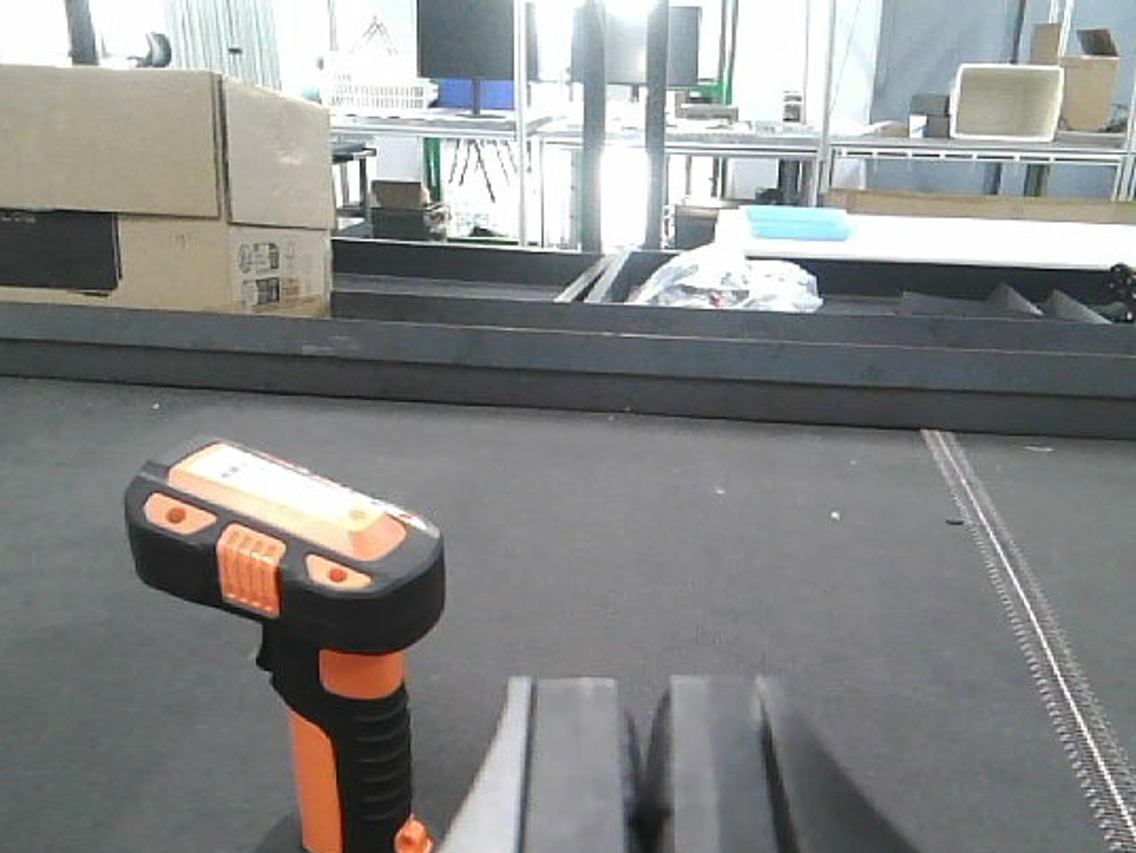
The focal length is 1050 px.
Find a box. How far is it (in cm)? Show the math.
Pixel: (121, 189)
Endpoints: (144, 305), (151, 70)
Size in pixels = √((151 - 144)² + (305 - 70)²) = 235 px
Actual size ≈ 21.2 cm
Distance = focal length × actual size / size in pixels = 1050 × 21.2 / 235 = 94.7 cm
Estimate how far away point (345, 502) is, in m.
0.371
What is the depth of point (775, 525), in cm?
76.1
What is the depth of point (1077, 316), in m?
1.613
